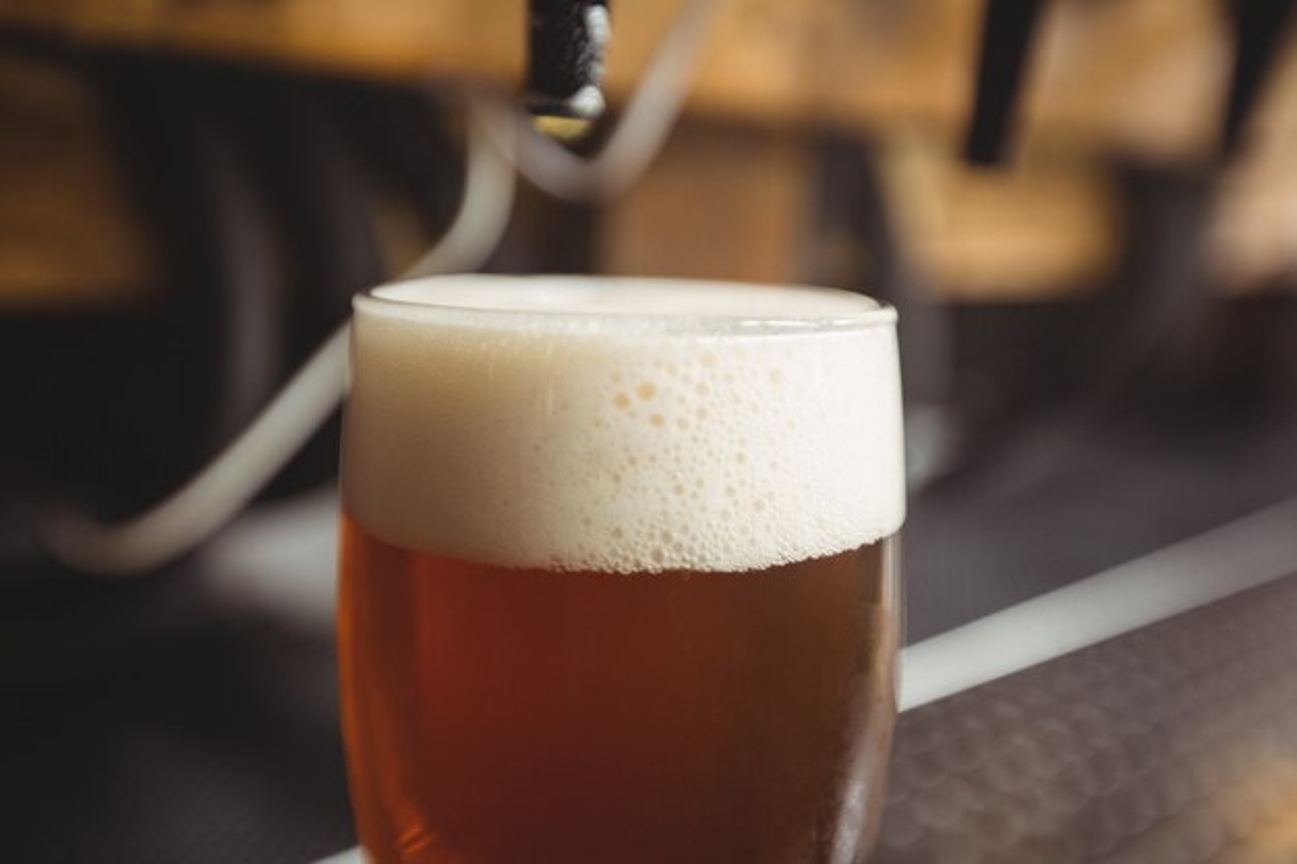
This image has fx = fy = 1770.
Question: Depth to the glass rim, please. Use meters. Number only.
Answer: 0.235

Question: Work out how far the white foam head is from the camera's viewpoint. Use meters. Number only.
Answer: 0.231

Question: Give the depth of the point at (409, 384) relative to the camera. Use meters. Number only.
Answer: 0.242

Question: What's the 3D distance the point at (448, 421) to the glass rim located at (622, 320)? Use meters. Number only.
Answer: 0.027

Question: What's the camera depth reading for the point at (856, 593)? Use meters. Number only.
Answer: 0.247

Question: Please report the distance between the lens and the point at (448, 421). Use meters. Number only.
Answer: 0.236

